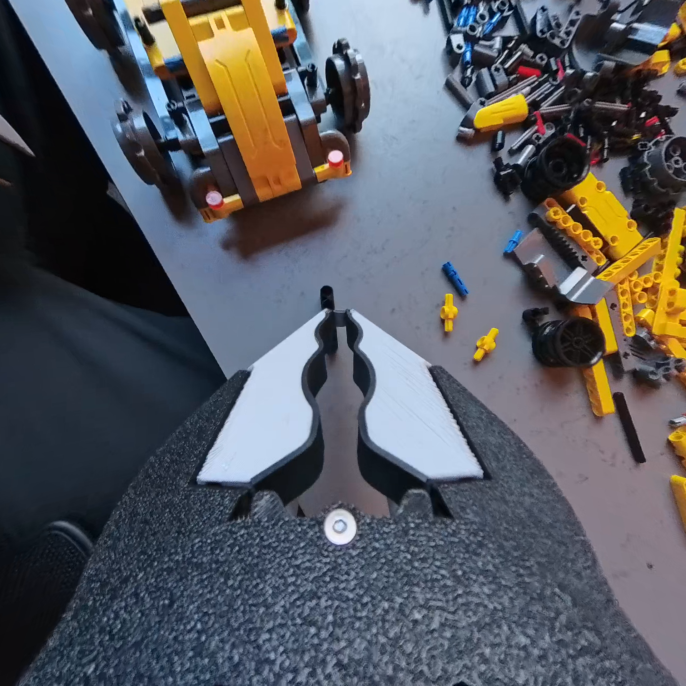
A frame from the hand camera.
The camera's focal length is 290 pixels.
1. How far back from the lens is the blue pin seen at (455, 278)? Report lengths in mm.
Approximately 179 millimetres.
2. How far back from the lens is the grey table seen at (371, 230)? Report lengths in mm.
Approximately 180 millimetres.
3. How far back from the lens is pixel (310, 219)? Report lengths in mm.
Approximately 177 millimetres.
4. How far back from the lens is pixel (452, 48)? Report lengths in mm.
Approximately 183 millimetres.
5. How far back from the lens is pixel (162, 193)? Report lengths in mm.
Approximately 170 millimetres.
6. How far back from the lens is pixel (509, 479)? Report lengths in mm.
Approximately 64 millimetres.
